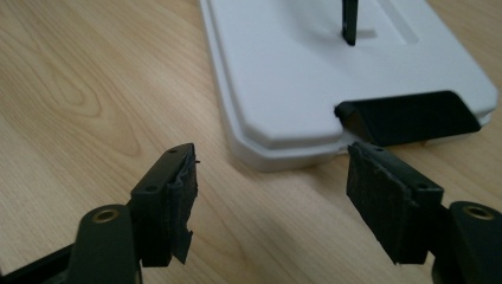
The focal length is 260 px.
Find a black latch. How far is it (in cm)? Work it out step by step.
Location: (409, 116)
Endpoints: (344, 126), (471, 112)
Span in the image = sqrt((471 - 344)^2 + (126 - 112)^2) = 128 px
True span ≈ 6.9 cm
Distance from the camera = focal length * true span / span in the image = 260 * 6.9 / 128 = 14.0 cm
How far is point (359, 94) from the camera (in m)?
0.149
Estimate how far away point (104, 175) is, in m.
0.137
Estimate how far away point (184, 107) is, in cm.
16.3
